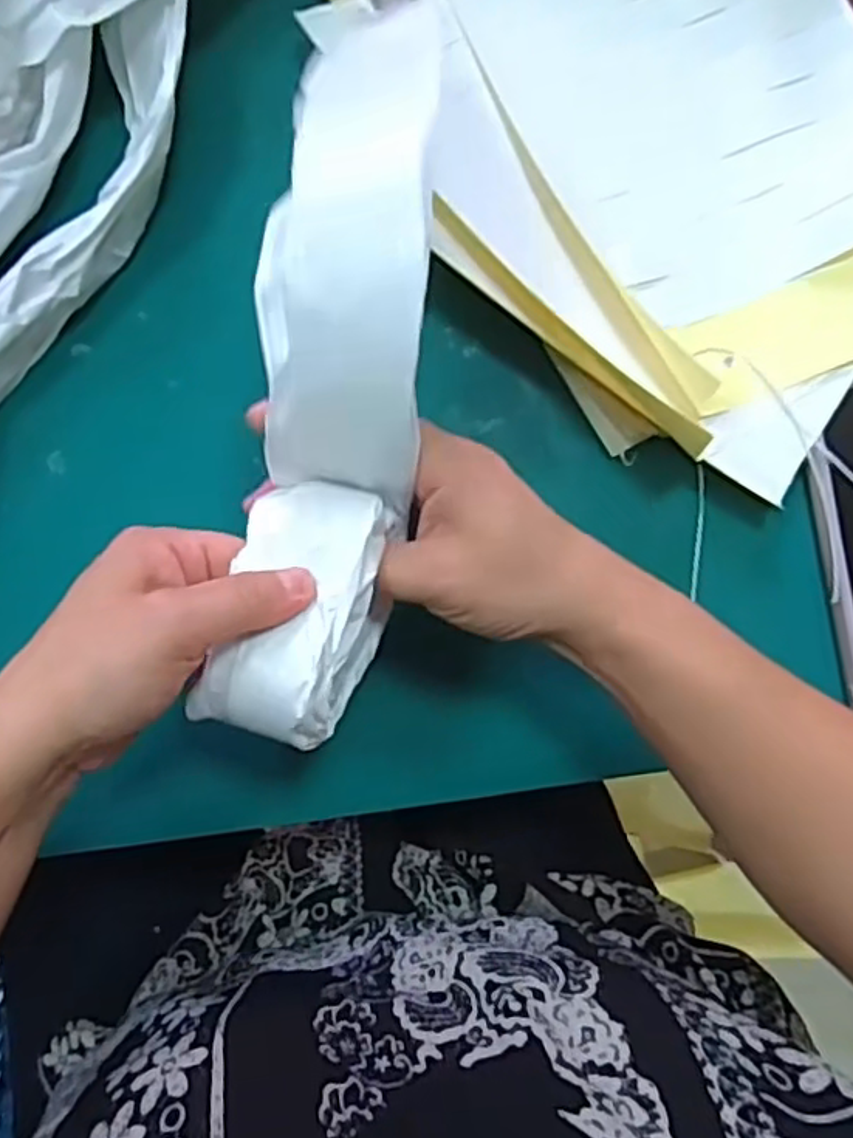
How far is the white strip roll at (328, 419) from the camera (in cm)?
30.5
